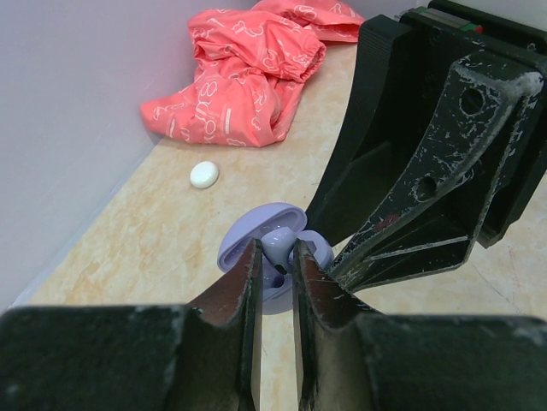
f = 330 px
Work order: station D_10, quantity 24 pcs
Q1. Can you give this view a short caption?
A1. Two black grippers over a tan surface

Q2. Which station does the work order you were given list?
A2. D_10

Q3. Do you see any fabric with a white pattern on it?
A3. Yes, there is.

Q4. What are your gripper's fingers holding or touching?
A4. A small, smooth, pale purple object

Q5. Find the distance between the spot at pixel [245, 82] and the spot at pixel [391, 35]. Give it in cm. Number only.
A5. 45.8

